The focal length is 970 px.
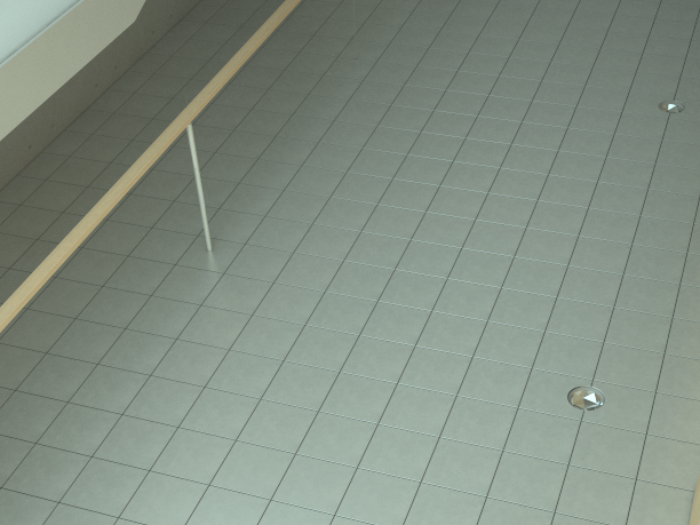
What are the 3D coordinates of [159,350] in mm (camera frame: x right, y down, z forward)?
(-1053, 477, 5453)

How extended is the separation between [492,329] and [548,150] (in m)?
1.99

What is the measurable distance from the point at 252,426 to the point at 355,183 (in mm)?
2357

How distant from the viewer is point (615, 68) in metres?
8.03

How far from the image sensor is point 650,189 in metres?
6.62

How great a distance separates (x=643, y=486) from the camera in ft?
14.7

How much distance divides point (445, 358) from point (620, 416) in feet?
3.22

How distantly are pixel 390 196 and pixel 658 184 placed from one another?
1726 millimetres

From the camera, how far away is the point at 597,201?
6.52m

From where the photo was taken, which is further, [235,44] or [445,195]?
[235,44]

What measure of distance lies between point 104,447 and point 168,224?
2010 mm

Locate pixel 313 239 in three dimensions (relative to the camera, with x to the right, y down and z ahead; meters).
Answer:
(-0.22, -0.13, 6.29)

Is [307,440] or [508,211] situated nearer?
[307,440]

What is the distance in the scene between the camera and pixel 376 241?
20.5 ft

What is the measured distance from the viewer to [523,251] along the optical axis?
6.10m

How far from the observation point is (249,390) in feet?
16.9

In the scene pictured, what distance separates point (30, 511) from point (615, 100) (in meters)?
5.17

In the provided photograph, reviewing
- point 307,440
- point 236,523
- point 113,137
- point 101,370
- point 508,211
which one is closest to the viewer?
point 236,523

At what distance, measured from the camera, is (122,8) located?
5.23m

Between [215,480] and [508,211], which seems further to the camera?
[508,211]

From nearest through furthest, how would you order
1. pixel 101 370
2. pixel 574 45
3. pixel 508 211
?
1. pixel 101 370
2. pixel 508 211
3. pixel 574 45

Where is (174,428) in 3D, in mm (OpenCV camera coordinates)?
(-897, 822, 4926)

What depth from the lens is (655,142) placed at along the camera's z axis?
7100mm
